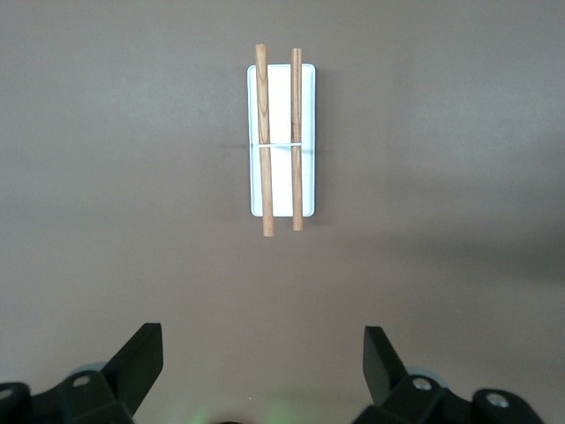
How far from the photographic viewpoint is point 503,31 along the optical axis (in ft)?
1.671

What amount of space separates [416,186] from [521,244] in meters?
0.209

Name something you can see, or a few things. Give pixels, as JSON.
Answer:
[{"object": "rack", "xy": [280, 140]}]

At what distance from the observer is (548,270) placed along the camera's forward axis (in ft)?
1.923

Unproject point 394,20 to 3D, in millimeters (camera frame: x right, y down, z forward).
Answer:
(165, -295, 514)

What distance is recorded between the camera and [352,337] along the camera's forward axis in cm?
63.3

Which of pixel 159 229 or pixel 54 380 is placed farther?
pixel 54 380

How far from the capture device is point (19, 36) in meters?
0.546

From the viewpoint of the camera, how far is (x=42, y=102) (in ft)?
1.859

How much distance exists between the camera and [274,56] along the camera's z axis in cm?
53.4

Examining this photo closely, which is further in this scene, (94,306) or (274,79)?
(94,306)

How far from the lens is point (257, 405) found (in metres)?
0.678

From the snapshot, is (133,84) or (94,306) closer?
(133,84)

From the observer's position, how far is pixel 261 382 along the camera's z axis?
665 millimetres

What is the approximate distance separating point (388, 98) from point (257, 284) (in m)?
0.386

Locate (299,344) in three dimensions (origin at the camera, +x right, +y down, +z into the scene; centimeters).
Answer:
(2.7, 24.1, 64.2)

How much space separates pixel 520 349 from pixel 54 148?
903 millimetres

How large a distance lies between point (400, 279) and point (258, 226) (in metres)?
0.268
